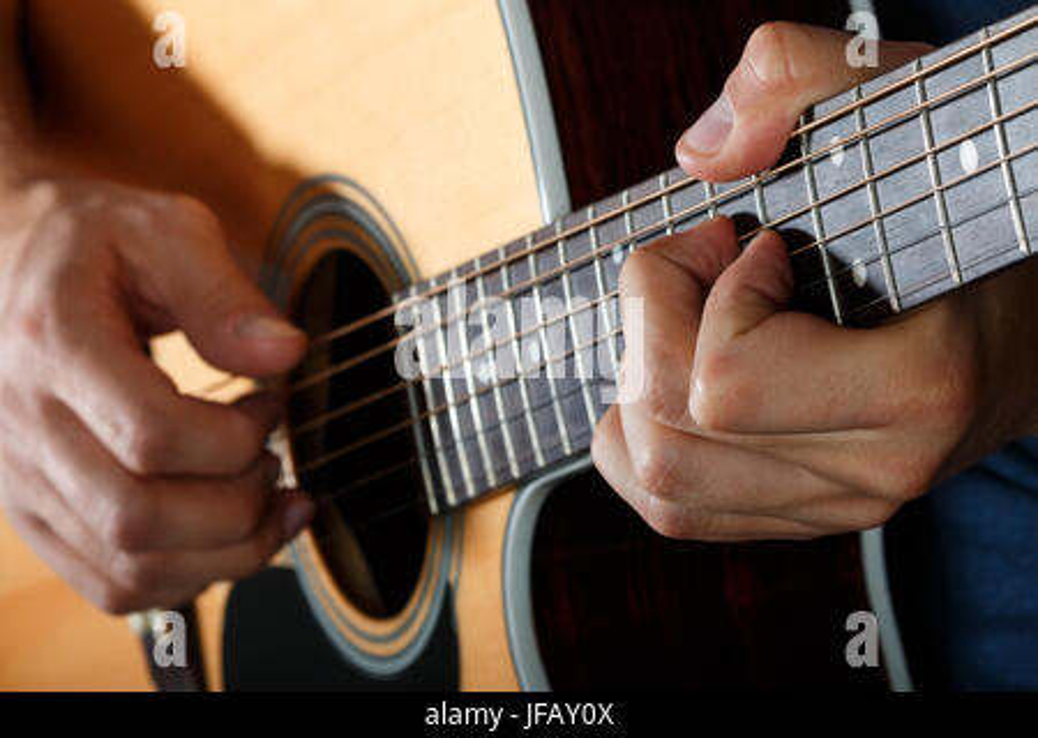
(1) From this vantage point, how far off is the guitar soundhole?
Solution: 47.3 cm
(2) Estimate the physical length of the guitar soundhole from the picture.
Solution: 10.0 cm
